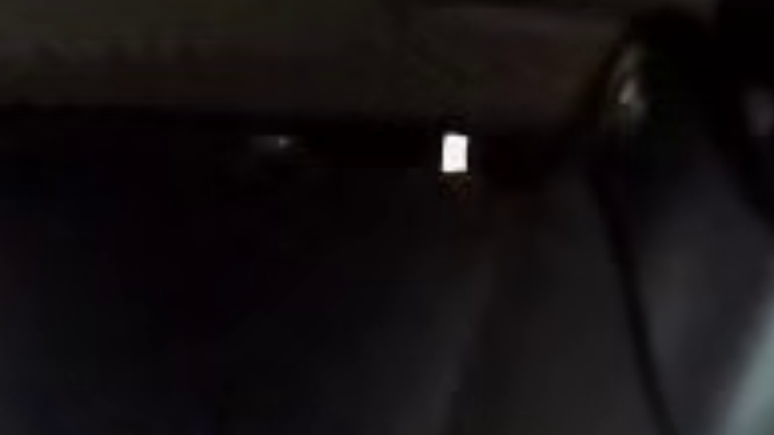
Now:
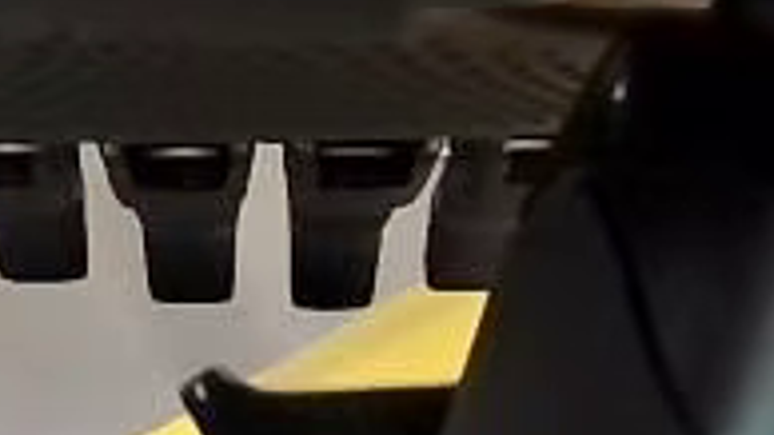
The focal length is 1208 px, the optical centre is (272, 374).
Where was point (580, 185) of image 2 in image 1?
on the gripper
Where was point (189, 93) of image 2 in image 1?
on the gripper
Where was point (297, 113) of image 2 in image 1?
on the gripper
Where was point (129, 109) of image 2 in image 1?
on the gripper
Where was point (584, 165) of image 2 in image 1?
on the gripper
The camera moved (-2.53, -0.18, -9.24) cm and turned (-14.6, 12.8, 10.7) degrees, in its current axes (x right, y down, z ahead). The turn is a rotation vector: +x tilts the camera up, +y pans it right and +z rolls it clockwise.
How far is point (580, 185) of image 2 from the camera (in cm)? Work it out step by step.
Match in image 1: it moves with the camera, so can't triangulate
Estimated depth: about 6.2 cm
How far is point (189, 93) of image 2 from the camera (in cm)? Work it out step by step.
Match in image 1: it moves with the camera, so can't triangulate
Estimated depth: about 8.4 cm
